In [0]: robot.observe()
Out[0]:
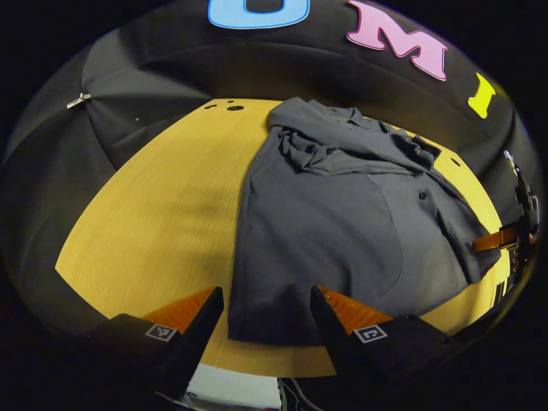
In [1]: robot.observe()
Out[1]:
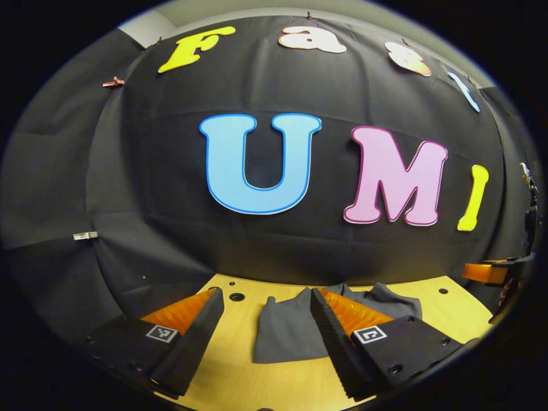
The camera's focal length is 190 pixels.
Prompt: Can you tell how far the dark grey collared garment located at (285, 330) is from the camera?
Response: 37.5 centimeters

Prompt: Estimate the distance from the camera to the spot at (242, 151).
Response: 46.6 centimeters

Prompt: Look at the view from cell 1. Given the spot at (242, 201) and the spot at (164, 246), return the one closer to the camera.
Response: The spot at (242, 201)

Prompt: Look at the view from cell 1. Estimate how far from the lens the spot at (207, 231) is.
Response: 57.0 centimeters

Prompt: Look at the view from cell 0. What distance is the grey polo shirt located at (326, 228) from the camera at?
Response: 20.3 centimeters

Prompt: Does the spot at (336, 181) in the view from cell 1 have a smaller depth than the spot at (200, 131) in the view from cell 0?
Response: Nope

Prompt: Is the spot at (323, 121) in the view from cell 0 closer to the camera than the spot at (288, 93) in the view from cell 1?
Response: Yep

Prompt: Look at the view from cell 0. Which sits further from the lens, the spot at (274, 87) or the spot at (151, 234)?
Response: The spot at (274, 87)

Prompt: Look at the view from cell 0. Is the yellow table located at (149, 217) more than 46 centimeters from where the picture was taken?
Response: Nope

